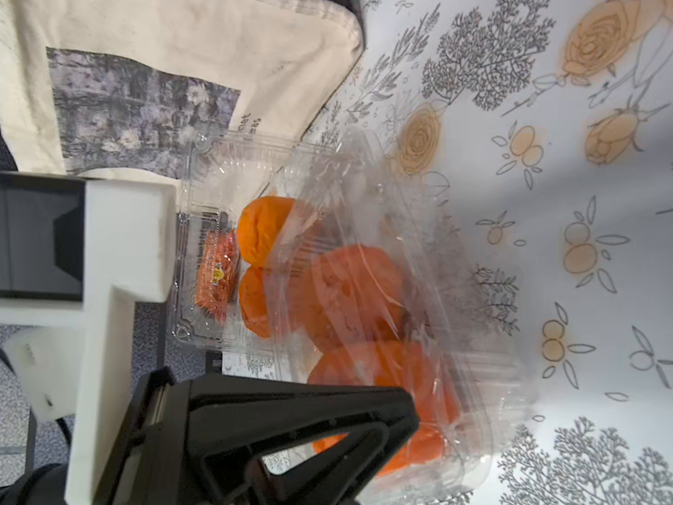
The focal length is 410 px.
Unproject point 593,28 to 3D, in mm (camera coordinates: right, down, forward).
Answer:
(103, -84, 197)

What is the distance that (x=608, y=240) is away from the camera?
0.18 m

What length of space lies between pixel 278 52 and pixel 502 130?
0.724 feet

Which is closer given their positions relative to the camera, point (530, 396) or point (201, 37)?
point (530, 396)

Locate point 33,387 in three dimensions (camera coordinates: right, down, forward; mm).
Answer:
(-96, 40, 113)

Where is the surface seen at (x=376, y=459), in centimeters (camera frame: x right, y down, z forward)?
(1.3, 6.8, 14.3)

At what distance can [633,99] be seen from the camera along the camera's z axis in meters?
0.18

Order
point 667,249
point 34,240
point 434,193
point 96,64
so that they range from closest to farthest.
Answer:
point 34,240
point 667,249
point 434,193
point 96,64

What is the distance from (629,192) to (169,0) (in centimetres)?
31.8

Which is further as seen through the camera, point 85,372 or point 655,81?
point 655,81

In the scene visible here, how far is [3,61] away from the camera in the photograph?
0.31m

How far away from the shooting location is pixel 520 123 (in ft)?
0.72

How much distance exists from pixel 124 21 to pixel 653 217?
0.36 m

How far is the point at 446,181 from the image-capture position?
0.26m

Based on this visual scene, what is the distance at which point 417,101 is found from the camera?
11.36 inches

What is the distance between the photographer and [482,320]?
0.22 metres

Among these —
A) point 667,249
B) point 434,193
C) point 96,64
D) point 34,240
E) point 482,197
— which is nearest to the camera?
point 34,240

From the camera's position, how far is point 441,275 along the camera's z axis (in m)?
0.25

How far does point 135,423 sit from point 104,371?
0.03 metres

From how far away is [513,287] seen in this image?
0.692ft

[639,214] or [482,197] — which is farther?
[482,197]

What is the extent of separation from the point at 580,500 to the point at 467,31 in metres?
0.23

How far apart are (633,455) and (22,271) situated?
0.21 metres
